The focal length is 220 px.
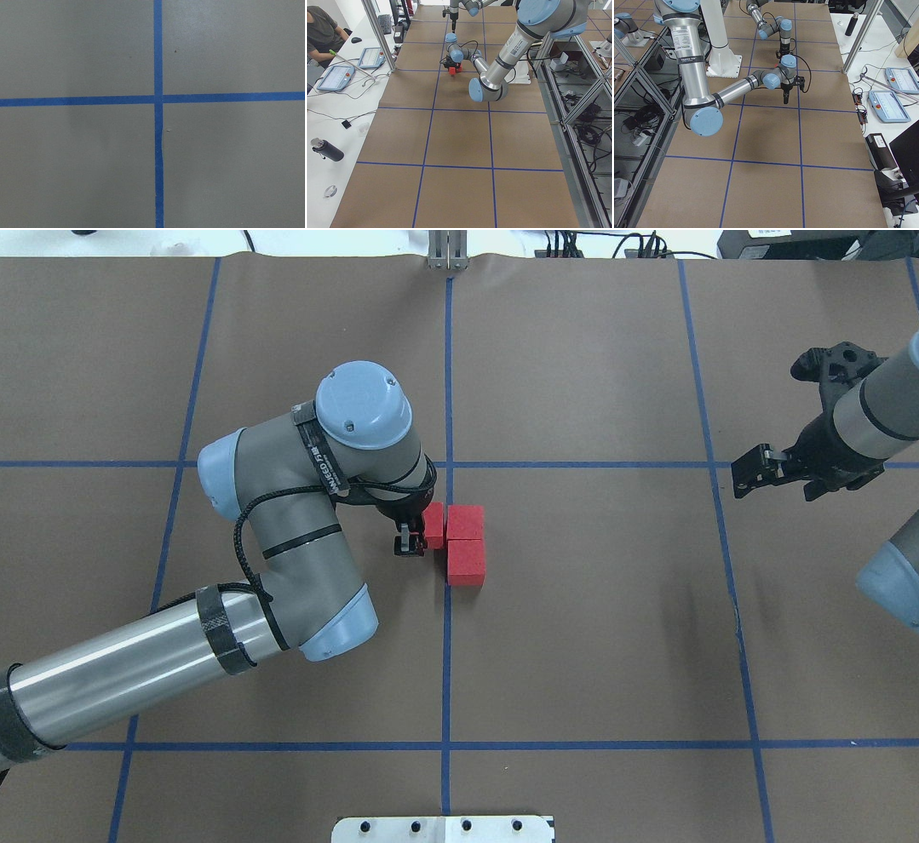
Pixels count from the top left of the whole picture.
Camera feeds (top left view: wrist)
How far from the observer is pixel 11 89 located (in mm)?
278

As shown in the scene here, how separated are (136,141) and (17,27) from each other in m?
0.210

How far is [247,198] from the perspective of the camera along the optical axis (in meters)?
0.261

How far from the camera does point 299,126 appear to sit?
0.259 m

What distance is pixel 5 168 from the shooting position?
277 mm

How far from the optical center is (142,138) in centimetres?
26.8

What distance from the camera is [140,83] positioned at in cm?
27.0

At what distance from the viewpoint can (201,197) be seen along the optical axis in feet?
0.865

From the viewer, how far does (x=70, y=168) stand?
10.72 inches

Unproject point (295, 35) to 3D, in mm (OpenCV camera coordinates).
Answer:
(170, -94, 261)

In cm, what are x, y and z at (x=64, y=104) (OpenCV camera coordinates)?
(-11.0, -1.1, 27.4)

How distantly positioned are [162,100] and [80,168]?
131mm

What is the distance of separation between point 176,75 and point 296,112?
0.484 feet

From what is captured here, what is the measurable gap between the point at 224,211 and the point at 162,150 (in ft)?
0.338

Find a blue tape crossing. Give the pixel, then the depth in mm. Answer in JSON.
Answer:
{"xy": [158, 98], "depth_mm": 268}
